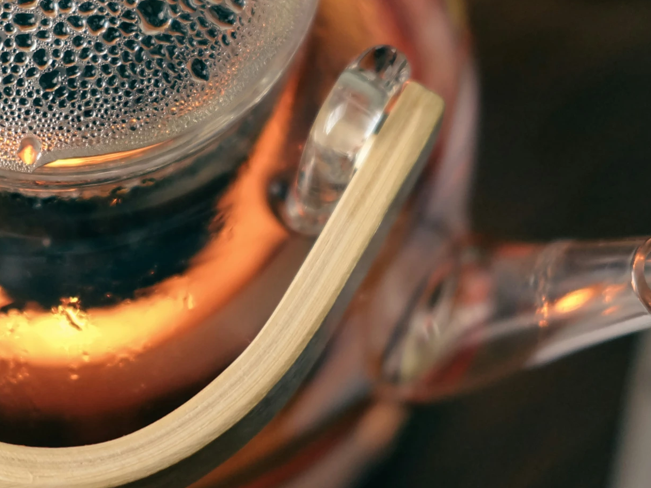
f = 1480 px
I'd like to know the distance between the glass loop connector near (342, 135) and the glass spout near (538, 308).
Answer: 5 cm
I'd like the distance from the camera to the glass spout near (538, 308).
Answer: 23 cm
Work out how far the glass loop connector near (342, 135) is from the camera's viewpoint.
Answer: 21 cm
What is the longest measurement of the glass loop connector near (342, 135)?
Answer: 3 cm
